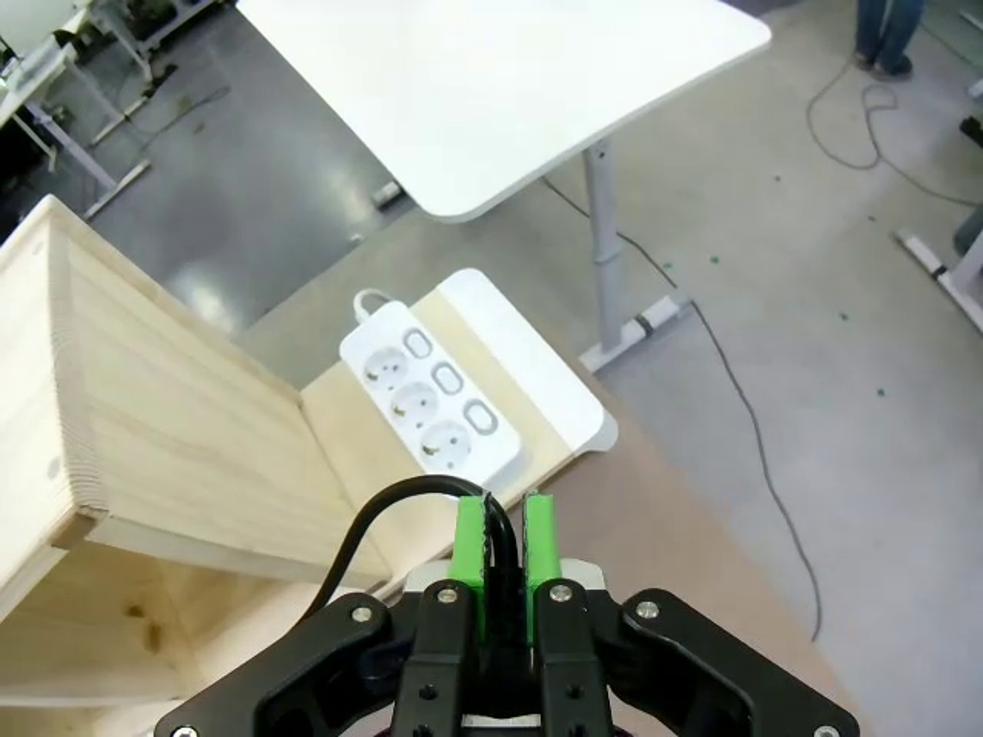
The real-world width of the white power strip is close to 0.066 m.
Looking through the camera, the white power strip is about 0.397 m away.
